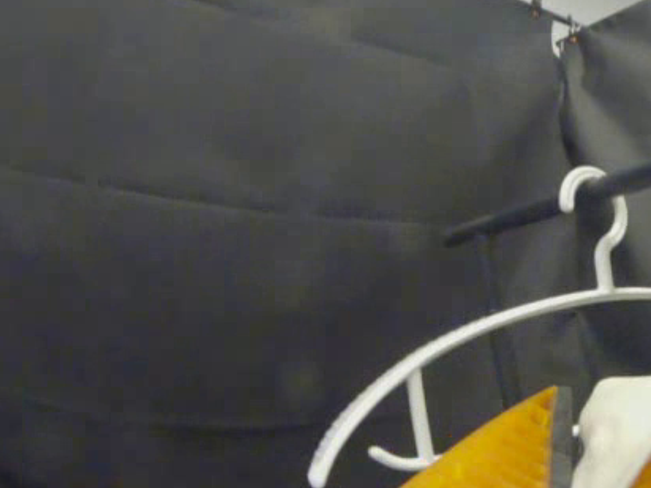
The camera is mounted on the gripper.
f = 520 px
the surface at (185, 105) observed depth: 31.1 inches
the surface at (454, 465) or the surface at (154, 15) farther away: the surface at (154, 15)
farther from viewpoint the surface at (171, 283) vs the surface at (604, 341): the surface at (604, 341)
